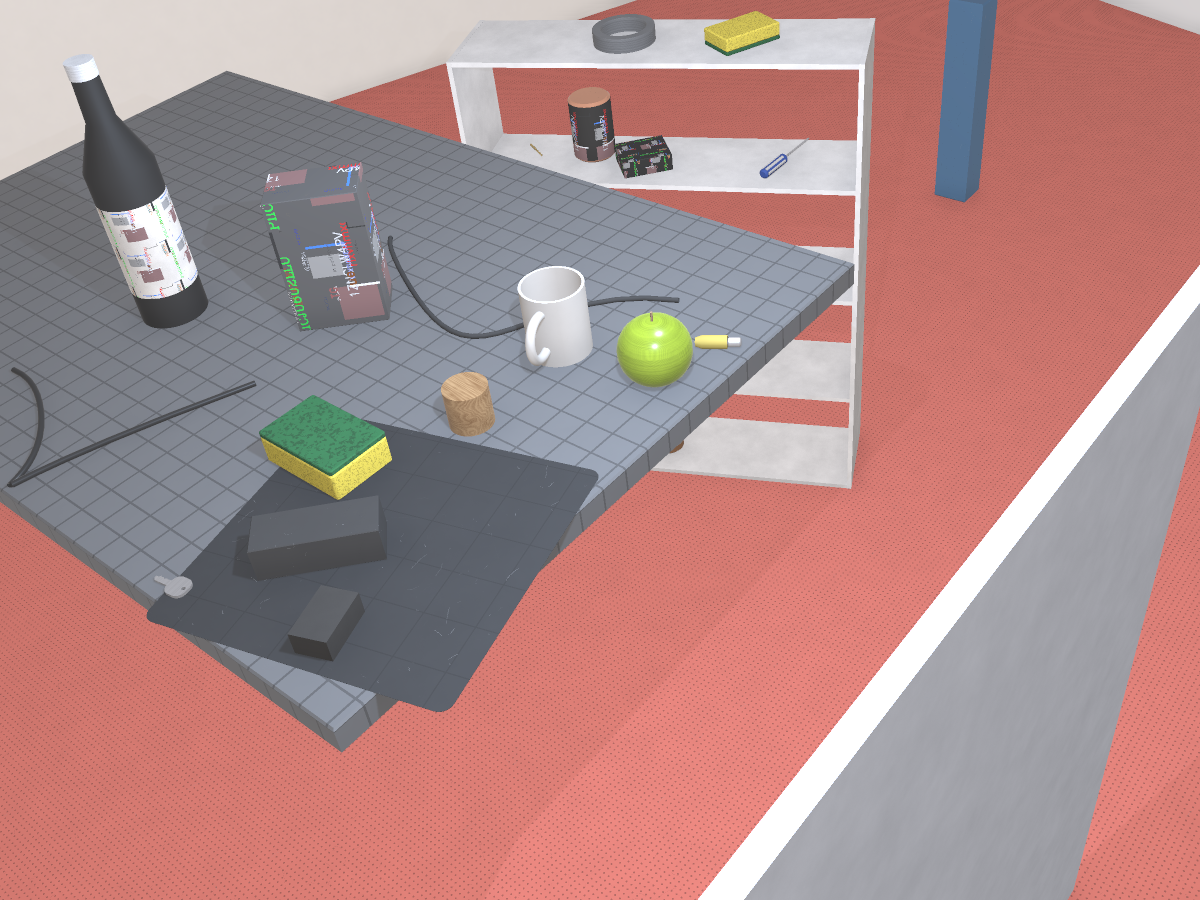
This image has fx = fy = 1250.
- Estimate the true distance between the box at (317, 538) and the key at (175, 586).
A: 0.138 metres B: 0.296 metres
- A
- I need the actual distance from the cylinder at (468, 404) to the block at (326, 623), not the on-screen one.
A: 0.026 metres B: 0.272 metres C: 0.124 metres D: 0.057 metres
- B
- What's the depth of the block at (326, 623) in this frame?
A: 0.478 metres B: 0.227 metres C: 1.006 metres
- C
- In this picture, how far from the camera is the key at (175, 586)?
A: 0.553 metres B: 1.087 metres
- B
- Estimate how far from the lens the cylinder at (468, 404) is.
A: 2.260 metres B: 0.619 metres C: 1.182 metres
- C
